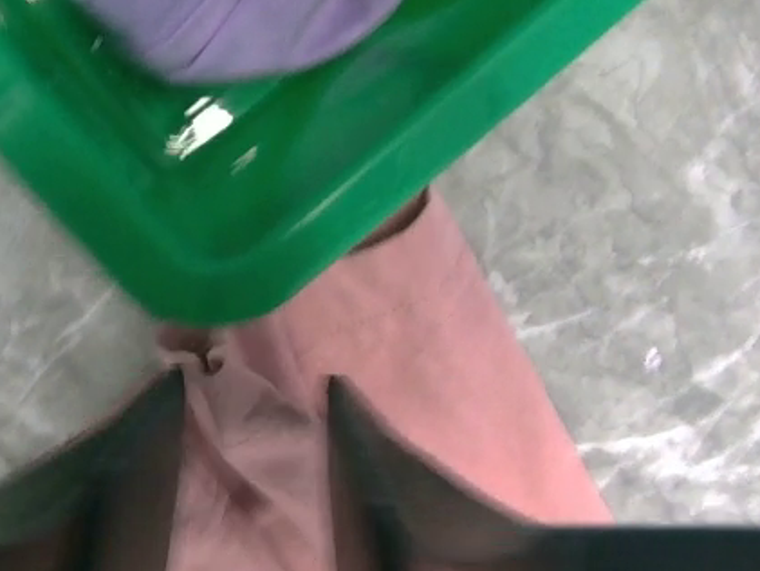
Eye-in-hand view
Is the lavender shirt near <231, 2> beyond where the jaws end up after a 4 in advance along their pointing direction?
No.
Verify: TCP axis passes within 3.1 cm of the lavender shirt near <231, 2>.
No.
